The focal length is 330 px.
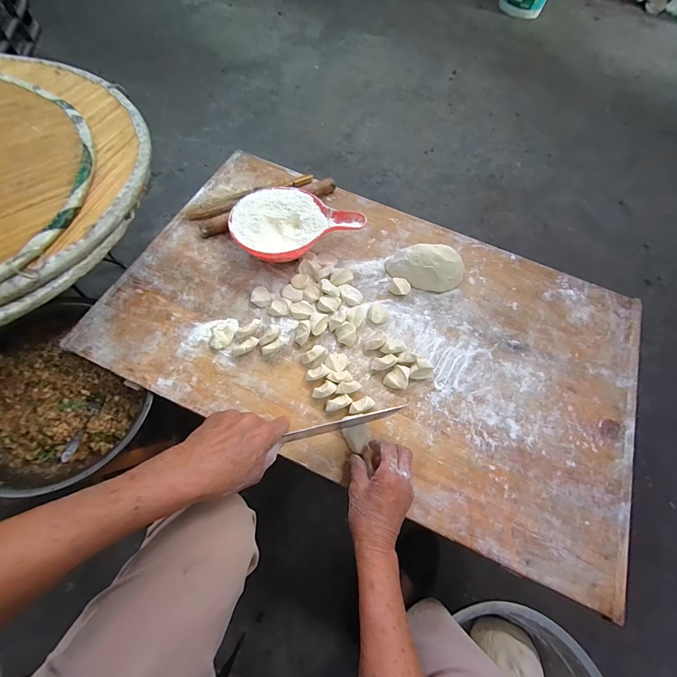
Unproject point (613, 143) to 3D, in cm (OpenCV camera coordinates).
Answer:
(121.3, -86.3, 144.9)

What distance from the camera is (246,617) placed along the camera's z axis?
65.4 centimetres

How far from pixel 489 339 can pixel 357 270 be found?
0.269 metres

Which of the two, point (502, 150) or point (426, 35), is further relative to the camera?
point (426, 35)

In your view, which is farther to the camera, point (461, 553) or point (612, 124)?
point (612, 124)

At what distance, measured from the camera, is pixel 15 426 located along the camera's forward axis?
53.9 centimetres

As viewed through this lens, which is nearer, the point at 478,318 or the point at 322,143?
the point at 478,318

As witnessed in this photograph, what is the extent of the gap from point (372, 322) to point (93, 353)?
0.463 metres

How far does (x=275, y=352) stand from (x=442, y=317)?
0.987ft

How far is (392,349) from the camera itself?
530mm

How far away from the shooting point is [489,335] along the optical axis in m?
0.580

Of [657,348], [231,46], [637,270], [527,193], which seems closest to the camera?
[657,348]

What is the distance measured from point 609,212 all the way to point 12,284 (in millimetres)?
1750

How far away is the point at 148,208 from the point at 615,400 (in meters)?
1.315

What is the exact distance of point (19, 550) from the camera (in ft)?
0.778

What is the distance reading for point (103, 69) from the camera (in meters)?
1.298

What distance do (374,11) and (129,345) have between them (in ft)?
7.028

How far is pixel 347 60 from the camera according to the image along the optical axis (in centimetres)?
155.9

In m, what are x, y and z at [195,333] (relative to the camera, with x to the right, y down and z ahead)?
(-0.240, -0.008, 0.551)

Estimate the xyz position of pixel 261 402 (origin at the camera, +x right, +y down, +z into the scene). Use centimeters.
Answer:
(-11.9, 9.9, 50.9)

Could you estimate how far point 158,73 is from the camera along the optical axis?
4.443 feet

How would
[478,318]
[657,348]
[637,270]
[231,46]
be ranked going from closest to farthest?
[478,318], [657,348], [637,270], [231,46]

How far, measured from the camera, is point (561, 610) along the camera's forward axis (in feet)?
2.209
